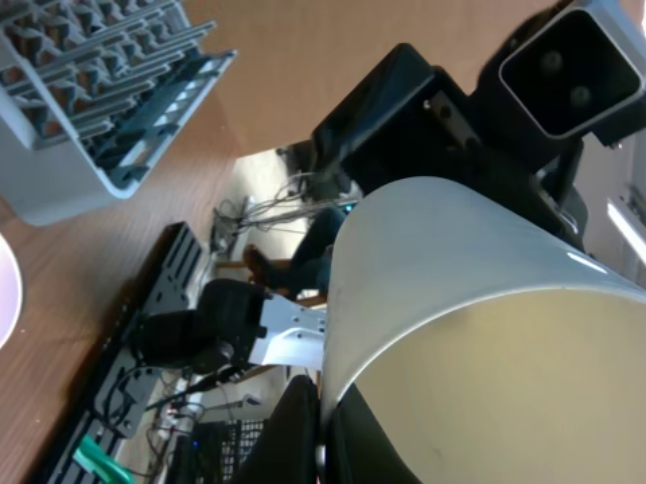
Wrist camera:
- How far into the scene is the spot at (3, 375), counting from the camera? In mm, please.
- It's about 351 mm away.
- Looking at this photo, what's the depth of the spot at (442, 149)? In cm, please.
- The depth is 22.1 cm.
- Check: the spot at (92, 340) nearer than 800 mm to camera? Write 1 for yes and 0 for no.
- 1
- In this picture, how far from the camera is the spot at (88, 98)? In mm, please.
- 481 mm or so.
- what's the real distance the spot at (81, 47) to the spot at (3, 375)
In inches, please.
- Approximately 13.4 in.
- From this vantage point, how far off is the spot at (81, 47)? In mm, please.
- Looks like 464 mm.
